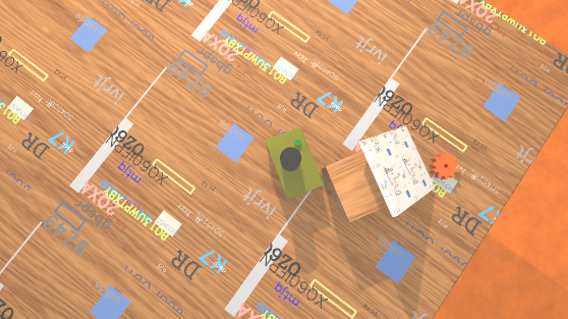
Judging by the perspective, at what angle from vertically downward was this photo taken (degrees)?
5
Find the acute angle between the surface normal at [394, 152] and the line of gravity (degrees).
48
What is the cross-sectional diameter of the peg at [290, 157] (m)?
0.03
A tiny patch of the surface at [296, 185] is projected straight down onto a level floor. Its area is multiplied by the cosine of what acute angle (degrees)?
0
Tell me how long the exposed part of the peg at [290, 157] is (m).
0.06
